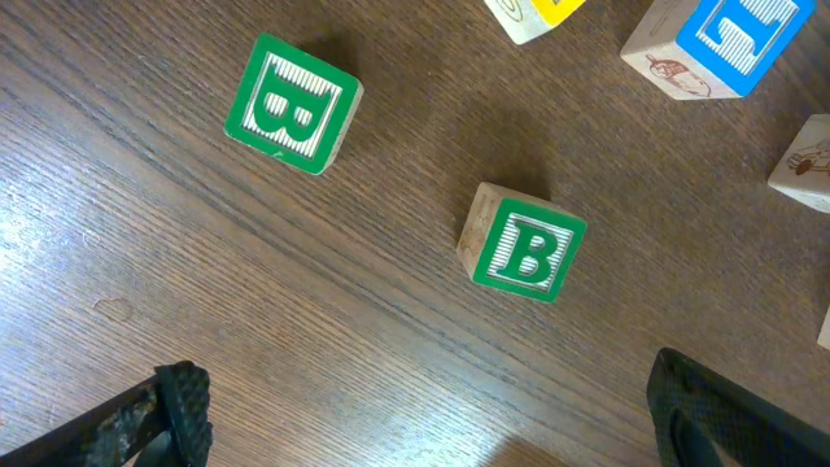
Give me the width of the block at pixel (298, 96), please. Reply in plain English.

I'd say 3.1 cm.

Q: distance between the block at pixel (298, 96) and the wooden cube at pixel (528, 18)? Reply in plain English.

They're about 7.2 cm apart.

